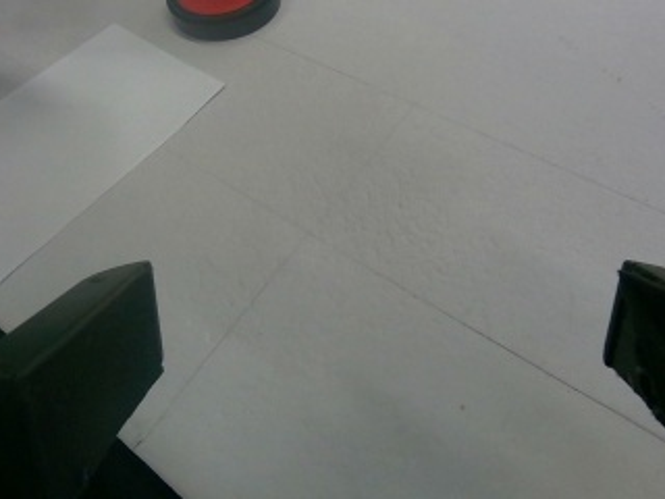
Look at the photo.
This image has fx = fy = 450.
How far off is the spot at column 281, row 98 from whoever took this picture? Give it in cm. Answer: Approximately 24.1 cm.
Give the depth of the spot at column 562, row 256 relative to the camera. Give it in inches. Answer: Approximately 7.3 in.
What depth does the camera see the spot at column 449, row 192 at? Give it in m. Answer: Approximately 0.205 m.
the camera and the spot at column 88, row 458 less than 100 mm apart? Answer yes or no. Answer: Yes.
